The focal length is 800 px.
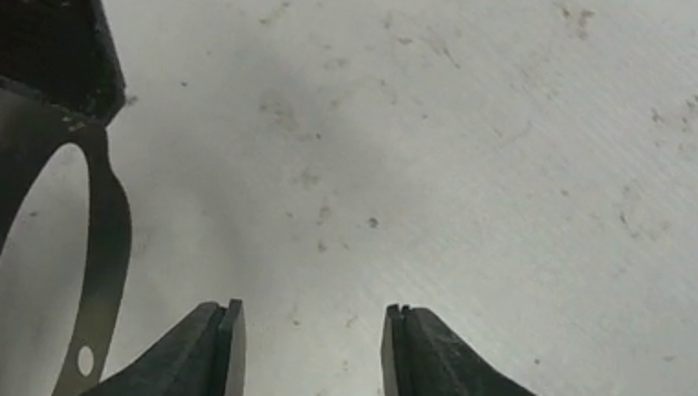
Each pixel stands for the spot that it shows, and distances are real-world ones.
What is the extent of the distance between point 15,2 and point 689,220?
0.248m

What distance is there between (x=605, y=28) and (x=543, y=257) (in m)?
0.109

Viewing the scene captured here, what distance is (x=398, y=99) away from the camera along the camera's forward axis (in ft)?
1.109

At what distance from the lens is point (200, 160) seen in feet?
1.094

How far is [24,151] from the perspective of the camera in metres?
0.265

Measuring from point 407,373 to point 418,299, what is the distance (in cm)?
17.5

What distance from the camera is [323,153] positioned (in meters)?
0.331

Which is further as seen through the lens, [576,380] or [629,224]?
[629,224]

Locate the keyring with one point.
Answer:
(112, 241)

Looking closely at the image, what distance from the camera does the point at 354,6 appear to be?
35.9 centimetres

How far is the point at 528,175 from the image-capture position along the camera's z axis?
0.320m

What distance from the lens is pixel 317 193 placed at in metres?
0.323

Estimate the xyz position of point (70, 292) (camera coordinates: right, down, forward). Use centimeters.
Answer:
(-11.1, 3.8, 31.4)

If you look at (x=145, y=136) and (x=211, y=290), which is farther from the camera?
(x=145, y=136)

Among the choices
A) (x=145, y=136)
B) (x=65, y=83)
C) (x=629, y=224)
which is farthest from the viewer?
(x=145, y=136)

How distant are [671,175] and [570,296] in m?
0.065

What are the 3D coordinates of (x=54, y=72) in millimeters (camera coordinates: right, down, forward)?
(-76, -32, 204)

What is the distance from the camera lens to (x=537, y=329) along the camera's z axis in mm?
295
